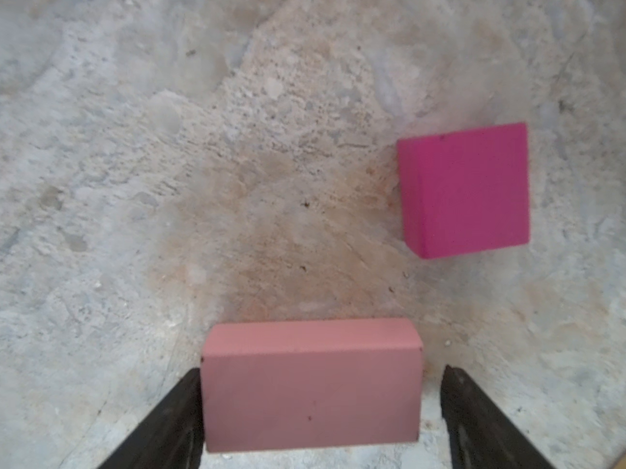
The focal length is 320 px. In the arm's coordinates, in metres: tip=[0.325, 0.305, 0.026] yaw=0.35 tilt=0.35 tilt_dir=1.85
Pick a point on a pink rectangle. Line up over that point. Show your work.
Pink rectangle: pixel (310, 386)
Where the gripper would land: (320, 388)
Error right in the image ≈ -0.002 m
Error up in the image ≈ 0.005 m
Image right, in the arm's axes = (cos(yaw), sin(yaw)) = (cos(0.35), sin(0.35)) = (0.939, 0.343)
Image up, in the arm's axes = (-sin(yaw), cos(yaw)) = (-0.343, 0.939)
Move = error right × image right + error up × image up = -0.002 × (0.939, 0.343) + 0.005 × (-0.343, 0.939) = (-0.004, 0.004) m
Target = tip + move = (0.325, 0.305) + (-0.004, 0.004) = (0.321, 0.309) m
Distance to move = √((-0.004)² + 0.004²) = 0.006 m
Lined up before moving (within 0.02 m)? 0.006 < 0.02, so yes
